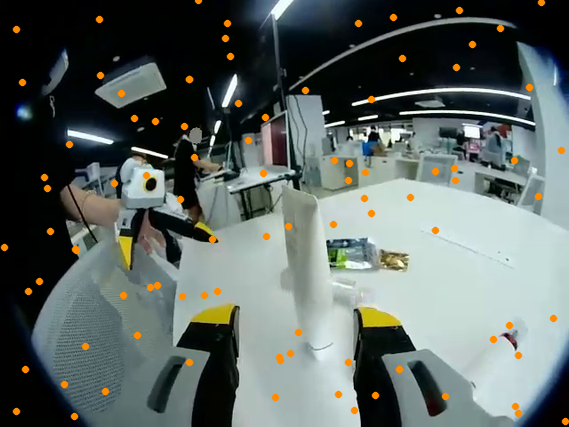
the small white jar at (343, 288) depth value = 249 millimeters.
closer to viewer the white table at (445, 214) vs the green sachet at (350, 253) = The green sachet.
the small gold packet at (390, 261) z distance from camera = 319 millimeters.
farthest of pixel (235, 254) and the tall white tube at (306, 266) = Pixel (235, 254).
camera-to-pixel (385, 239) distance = 401 millimeters.
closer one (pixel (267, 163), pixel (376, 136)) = Pixel (267, 163).
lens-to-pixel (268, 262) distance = 387 millimeters.
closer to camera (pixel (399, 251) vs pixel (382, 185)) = Pixel (399, 251).
